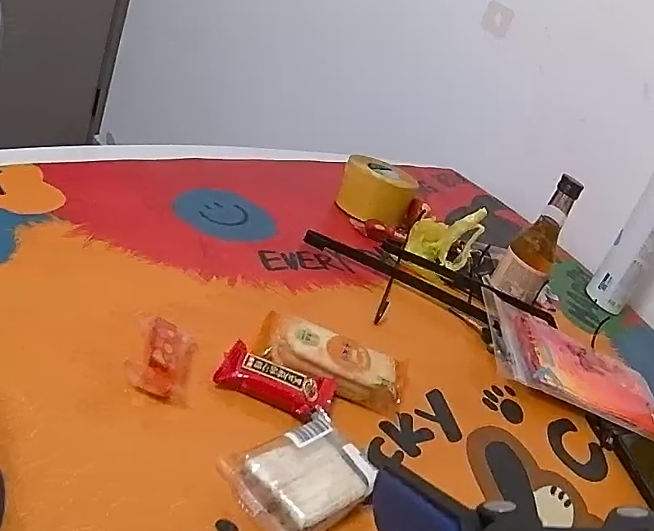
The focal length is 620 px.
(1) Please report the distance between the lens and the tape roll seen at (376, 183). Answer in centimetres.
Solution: 63.6 cm or so.
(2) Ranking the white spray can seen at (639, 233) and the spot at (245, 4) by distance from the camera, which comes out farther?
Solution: Farther: the spot at (245, 4)
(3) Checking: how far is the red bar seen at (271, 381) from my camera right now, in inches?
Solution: I'd say 14.2 in.
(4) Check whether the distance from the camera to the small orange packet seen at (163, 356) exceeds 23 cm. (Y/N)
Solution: Y
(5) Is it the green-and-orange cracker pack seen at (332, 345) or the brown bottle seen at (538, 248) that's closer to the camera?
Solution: The green-and-orange cracker pack is closer.
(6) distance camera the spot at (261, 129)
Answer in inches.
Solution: It's roughly 56.9 in from the lens.
